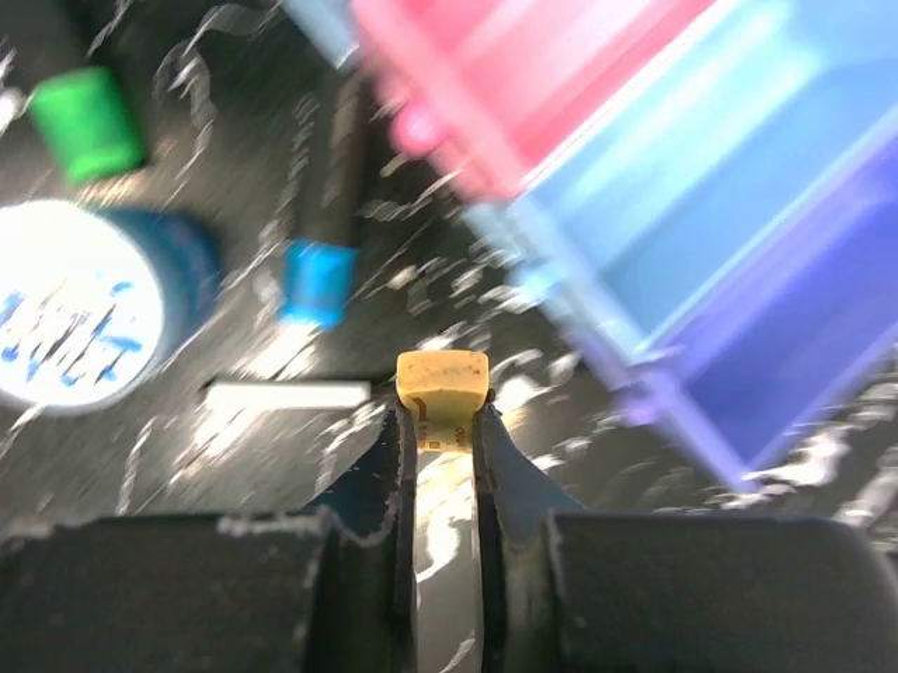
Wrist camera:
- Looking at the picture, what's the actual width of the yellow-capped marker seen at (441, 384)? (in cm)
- ~2.0 cm.
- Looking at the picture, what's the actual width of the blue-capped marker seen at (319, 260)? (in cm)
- ~2.4 cm.
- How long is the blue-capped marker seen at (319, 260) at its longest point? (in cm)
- ~10.2 cm.
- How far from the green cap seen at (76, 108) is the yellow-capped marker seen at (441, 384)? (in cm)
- ~18.0 cm.
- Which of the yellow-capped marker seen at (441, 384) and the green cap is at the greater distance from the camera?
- The green cap.
